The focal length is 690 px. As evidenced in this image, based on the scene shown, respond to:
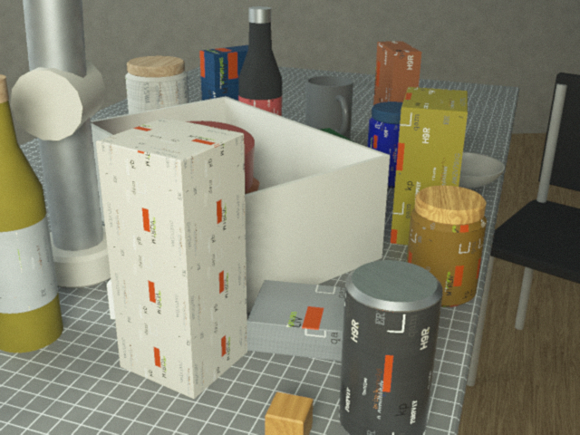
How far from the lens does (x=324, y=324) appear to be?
58.2cm

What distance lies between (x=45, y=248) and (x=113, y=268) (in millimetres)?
82

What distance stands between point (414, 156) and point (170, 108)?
0.320 metres

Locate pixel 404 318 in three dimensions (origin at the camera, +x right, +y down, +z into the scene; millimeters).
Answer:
(74, 65, 442)

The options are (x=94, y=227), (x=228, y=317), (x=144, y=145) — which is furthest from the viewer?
(x=94, y=227)

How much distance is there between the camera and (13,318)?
22.72 inches

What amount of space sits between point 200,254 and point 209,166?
6.5cm

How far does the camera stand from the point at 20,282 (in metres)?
0.566

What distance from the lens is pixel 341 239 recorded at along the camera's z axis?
70.6 centimetres

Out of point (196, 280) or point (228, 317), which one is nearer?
point (196, 280)

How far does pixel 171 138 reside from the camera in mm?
501

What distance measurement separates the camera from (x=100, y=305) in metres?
0.662

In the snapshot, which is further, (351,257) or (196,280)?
(351,257)

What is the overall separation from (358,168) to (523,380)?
1581 millimetres

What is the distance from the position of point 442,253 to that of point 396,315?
0.213m

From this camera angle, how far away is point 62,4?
597 millimetres

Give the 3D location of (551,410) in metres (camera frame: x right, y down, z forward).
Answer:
(0.729, 0.539, 1.914)

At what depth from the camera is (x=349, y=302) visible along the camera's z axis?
0.462 meters

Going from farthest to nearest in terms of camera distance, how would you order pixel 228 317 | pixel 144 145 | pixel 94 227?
pixel 94 227, pixel 228 317, pixel 144 145

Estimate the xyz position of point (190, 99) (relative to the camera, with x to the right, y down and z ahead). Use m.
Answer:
(-0.199, -0.237, 1.374)

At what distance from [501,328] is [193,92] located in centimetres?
140.2

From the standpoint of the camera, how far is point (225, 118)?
0.927 m

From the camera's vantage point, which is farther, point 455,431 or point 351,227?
point 351,227
